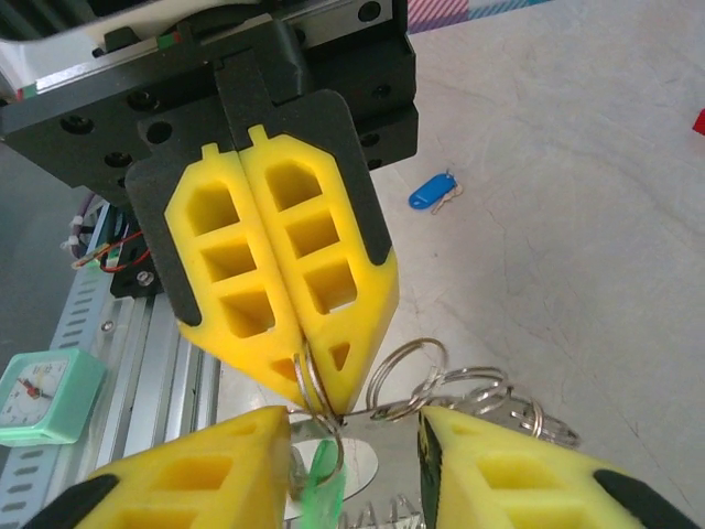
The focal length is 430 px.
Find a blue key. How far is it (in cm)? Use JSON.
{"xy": [432, 193], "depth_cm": 38.2}
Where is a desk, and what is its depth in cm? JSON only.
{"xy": [573, 220], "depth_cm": 34.1}
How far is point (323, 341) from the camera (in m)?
0.095
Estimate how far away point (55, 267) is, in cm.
42.1
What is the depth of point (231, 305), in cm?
9.7
